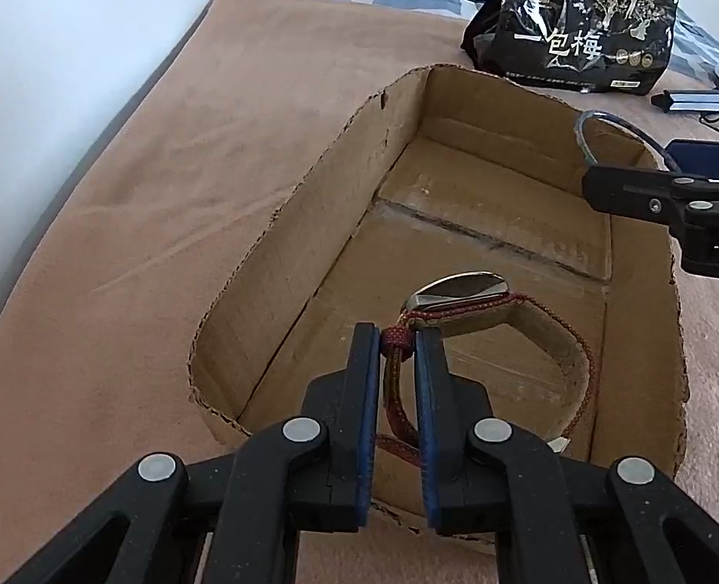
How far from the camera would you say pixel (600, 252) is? 10.7 inches
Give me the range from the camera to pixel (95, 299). 8.8 inches
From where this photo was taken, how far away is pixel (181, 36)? 15.8 inches
